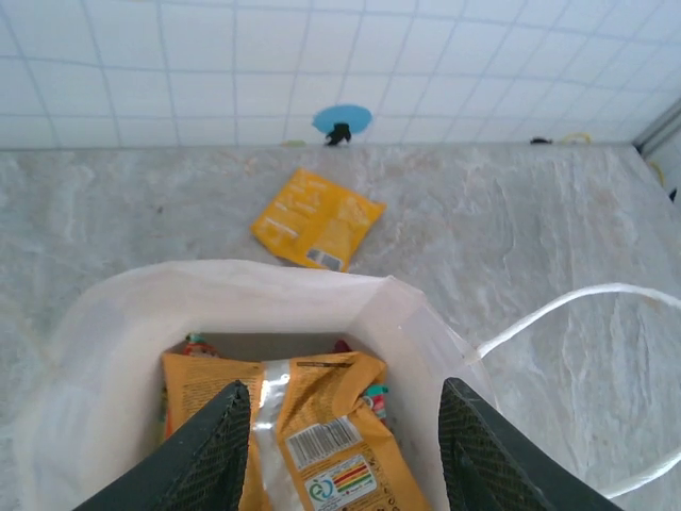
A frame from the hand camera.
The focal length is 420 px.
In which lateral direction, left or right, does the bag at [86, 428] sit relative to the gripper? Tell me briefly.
Left.

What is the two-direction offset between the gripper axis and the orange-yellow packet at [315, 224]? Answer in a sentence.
It's 33 mm to the left and 133 mm down.

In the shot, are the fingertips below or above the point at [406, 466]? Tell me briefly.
In the shot, the fingertips are above the point at [406, 466].

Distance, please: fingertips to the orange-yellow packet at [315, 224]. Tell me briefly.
Something like 441 mm.

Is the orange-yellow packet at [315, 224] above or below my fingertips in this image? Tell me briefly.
In the image, the orange-yellow packet at [315, 224] is above the fingertips.

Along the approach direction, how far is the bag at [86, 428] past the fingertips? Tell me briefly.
Roughly 71 mm.

